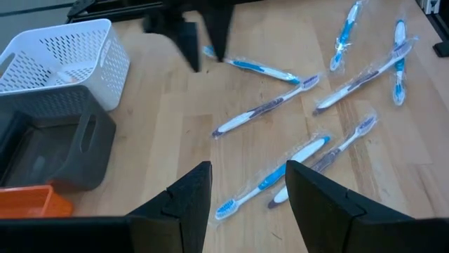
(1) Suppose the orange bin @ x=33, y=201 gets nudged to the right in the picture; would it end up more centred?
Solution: yes
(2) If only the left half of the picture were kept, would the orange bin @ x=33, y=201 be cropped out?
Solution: no
